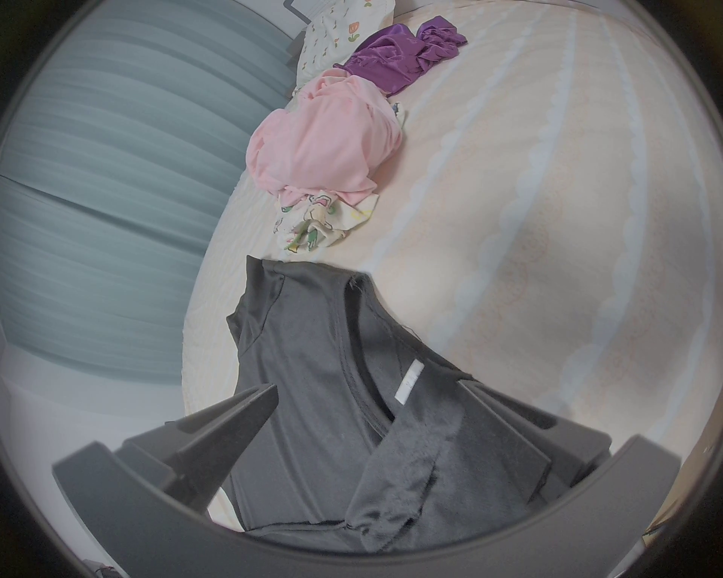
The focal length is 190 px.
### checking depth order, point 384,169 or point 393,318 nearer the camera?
Point 393,318.

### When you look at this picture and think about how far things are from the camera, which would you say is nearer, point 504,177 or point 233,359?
Point 504,177.

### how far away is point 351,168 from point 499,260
About 0.12 m.

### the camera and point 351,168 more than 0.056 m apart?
Yes.

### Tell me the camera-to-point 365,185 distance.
About 0.16 m.

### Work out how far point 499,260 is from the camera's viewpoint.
About 0.10 m.

